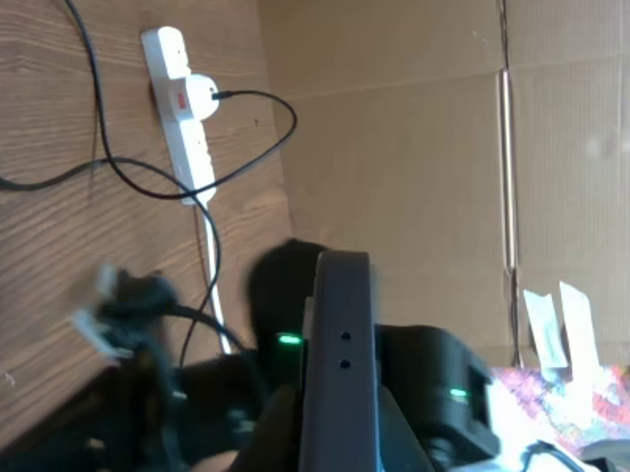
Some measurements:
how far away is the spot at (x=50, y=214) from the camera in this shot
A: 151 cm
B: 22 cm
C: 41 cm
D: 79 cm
C

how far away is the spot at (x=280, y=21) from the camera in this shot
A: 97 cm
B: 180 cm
A

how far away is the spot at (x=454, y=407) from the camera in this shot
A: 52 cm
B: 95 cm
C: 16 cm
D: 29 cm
D

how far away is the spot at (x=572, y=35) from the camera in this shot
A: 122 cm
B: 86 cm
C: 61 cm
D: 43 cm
B

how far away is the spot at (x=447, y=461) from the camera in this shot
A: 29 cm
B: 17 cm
A

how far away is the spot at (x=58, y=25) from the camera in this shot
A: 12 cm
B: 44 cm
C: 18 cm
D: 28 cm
B

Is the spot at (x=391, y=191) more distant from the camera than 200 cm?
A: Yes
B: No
B

